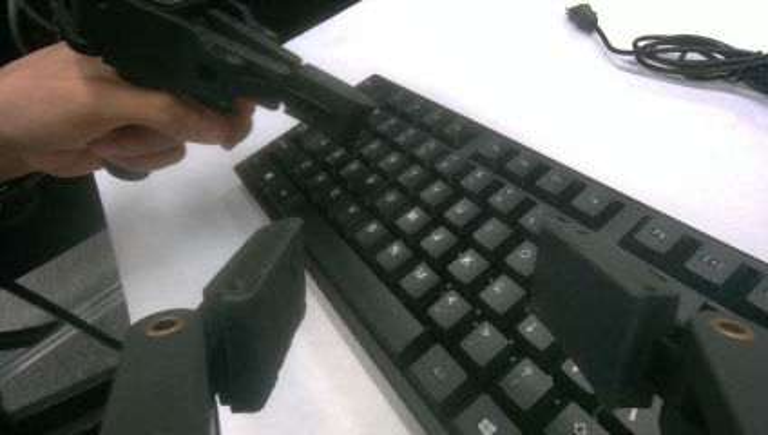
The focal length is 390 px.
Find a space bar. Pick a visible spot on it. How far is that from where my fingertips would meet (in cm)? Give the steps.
Where the fingertips would meet: pixel (414, 247), depth ≈ 11.2 cm
Space bar: pixel (393, 325), depth ≈ 15.9 cm
Ahead = object depth - fingertip depth = 15.9 - 11.2 = 4.7 cm
Right of the fingertips ≈ -0.4 cm
Down from the fingertips ≈ 3.5 cm
Straight-line distance = √(ahead² + right² + down²) = √(4.7² + (-0.4)² + 3.5²) = 5.9 cm
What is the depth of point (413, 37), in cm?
36.2
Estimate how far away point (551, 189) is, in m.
0.179
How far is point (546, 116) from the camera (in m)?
0.247
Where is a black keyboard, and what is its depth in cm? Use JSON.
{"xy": [422, 202], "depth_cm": 19.7}
